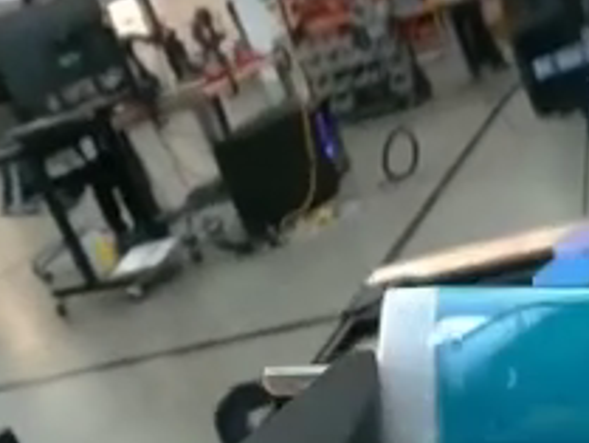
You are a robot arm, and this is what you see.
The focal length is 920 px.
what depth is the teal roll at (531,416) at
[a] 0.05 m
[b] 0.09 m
[b]
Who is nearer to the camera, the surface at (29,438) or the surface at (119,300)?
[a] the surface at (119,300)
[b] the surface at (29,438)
[b]
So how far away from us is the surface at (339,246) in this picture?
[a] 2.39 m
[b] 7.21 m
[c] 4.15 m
[c]
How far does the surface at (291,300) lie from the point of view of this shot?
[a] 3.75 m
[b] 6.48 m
[a]
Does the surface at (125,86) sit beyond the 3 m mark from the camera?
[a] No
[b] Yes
[b]
